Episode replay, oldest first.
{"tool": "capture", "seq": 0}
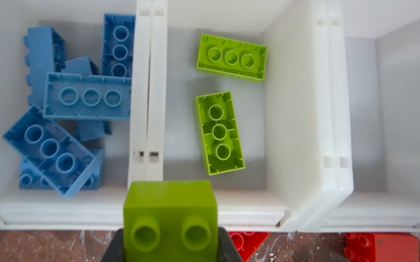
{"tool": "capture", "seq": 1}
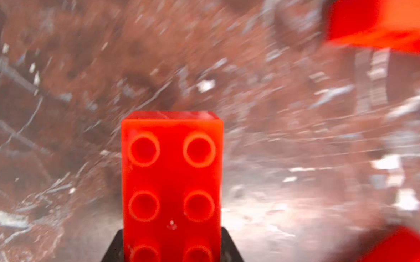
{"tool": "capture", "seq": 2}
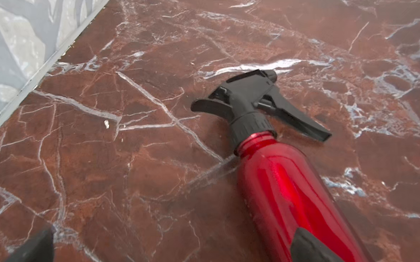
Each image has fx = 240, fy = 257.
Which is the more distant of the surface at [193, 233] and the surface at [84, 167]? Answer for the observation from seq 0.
The surface at [84, 167].
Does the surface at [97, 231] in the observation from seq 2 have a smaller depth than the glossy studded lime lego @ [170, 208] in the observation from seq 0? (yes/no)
No.
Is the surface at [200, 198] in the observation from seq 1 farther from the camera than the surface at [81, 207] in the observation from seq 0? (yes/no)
No.
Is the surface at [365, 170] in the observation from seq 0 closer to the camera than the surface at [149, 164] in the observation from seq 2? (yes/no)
No.
